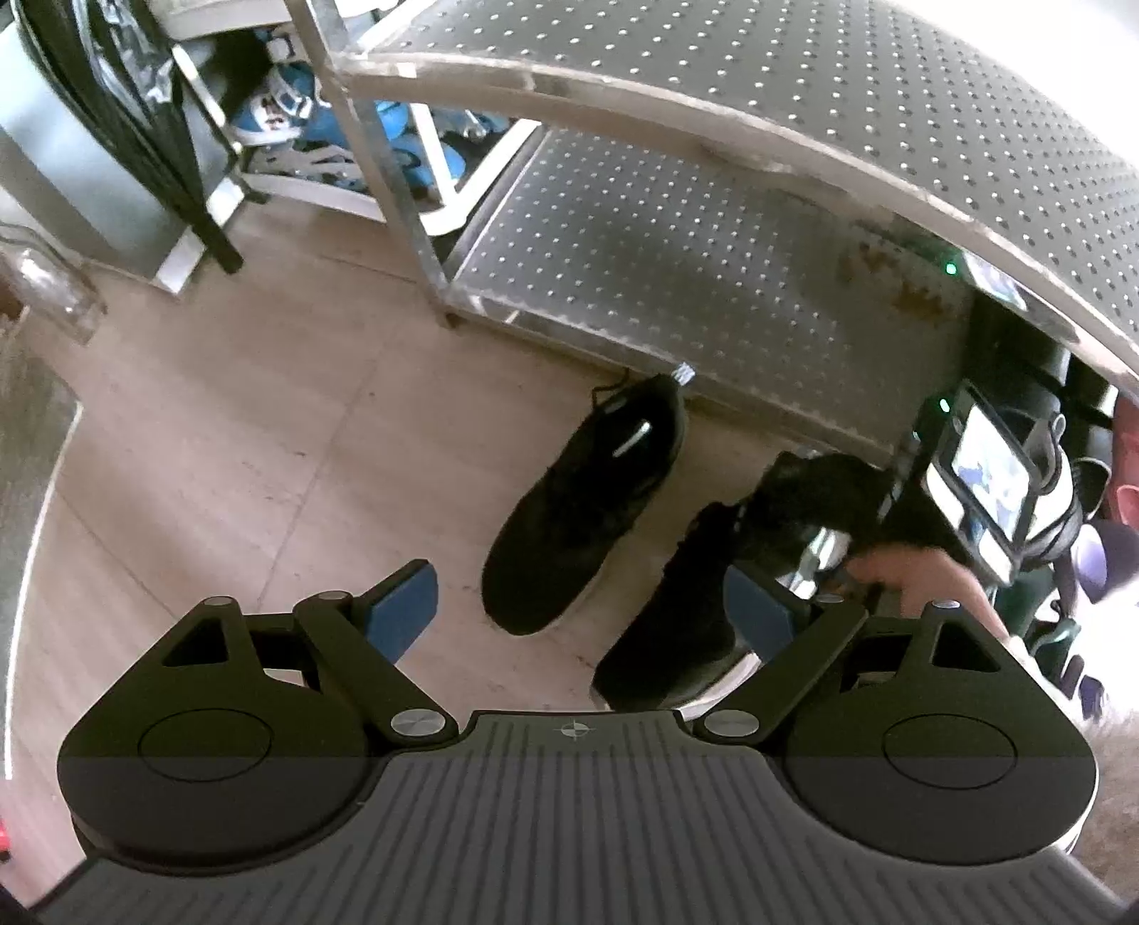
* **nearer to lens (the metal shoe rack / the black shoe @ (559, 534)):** the metal shoe rack
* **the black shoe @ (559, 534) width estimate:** 0.076 m
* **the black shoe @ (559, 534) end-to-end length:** 0.237 m
